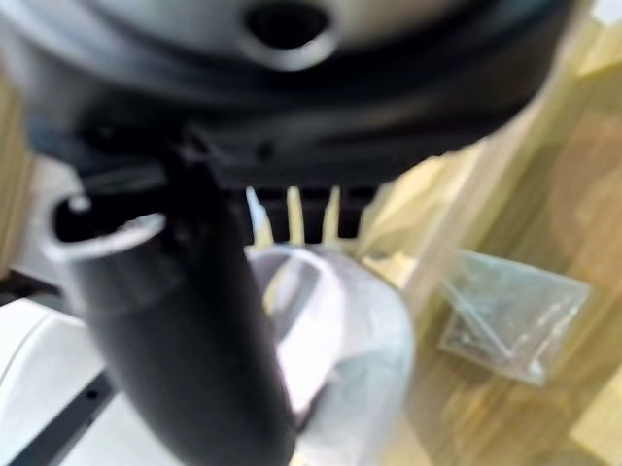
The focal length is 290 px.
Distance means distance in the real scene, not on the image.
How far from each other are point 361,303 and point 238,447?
0.06 metres

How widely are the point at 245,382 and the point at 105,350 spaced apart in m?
0.03

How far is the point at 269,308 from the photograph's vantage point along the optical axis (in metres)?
0.13

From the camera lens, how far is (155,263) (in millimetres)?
47

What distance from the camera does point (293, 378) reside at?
11.5cm

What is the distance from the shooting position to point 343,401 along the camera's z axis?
0.10 metres

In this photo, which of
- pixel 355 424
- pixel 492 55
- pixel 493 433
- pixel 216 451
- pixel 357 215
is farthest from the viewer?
pixel 493 433

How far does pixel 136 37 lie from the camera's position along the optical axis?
0.04 metres

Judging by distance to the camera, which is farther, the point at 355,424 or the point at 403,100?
the point at 355,424

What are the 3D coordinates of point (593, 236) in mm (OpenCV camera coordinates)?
(211, -4, 217)

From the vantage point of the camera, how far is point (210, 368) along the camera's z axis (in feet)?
0.20

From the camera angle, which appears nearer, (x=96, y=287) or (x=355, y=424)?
(x=96, y=287)

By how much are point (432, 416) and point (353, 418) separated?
0.22 m

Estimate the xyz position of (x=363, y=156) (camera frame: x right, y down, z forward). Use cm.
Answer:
(1.1, -1.7, 5.8)

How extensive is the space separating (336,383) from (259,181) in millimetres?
82

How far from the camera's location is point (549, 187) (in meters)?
0.25

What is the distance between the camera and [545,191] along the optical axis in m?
0.25

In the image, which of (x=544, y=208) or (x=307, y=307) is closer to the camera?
(x=307, y=307)

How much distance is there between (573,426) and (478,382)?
0.06 m

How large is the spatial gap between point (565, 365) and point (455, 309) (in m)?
0.09

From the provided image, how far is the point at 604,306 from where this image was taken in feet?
0.66

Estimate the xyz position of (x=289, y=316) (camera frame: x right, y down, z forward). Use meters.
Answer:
(-0.009, 0.033, 0.127)

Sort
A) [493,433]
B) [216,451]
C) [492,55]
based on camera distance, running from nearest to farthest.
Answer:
[492,55] < [216,451] < [493,433]
